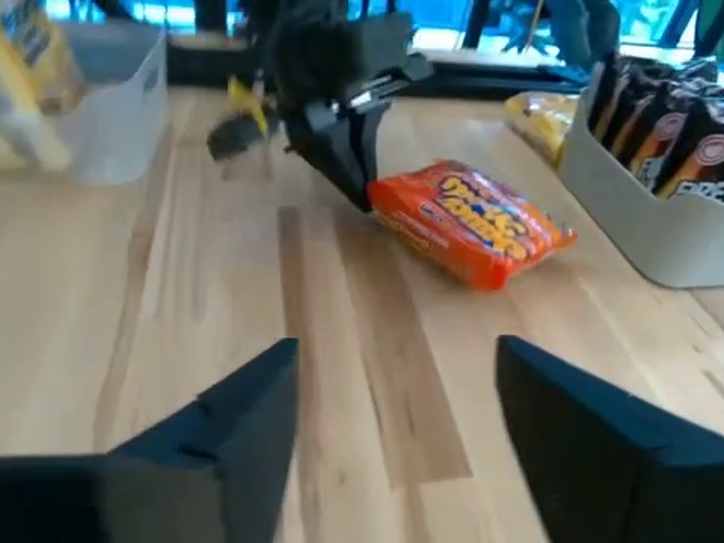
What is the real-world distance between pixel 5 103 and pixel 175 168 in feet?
0.405

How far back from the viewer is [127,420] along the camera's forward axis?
0.802 feet

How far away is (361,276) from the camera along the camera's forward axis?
34.6 centimetres

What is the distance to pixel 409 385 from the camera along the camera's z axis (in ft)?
0.932

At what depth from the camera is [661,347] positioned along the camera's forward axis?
1.091 feet

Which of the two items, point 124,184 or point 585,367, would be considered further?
point 124,184

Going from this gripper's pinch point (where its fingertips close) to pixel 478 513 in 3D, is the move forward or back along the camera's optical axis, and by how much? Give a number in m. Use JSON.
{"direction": "forward", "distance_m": 0.125}

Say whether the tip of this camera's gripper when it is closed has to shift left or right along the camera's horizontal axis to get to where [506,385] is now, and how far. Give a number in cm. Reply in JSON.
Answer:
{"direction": "right", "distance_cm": 2.0}

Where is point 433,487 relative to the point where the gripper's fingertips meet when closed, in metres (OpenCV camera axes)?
(0.026, 0.088, 0.131)

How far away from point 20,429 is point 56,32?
32.8 cm

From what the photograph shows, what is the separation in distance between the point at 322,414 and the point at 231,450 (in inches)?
8.21

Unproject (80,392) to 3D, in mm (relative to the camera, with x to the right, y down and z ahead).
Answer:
(-147, 63, 252)

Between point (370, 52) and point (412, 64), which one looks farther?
point (412, 64)

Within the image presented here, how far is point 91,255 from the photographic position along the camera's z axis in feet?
1.069

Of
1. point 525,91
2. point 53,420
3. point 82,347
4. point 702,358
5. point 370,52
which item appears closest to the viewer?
point 53,420

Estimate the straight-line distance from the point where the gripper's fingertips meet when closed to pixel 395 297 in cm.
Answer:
22.6

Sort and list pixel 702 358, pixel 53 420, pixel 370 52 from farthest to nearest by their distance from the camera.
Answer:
pixel 702 358, pixel 370 52, pixel 53 420

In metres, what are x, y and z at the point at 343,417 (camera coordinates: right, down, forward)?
(-0.010, 0.078, 0.262)

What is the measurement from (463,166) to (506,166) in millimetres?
122

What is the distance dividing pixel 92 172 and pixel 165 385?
210 mm

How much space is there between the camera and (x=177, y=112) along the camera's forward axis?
48.9 cm

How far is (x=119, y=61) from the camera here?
0.435 m

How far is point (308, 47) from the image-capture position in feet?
1.071

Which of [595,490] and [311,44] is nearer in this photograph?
[595,490]

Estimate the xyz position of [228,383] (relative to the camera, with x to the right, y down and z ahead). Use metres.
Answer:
(-0.022, 0.018, 0.079)

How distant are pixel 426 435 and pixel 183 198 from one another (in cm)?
26.0

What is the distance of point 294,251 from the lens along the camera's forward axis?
357 mm
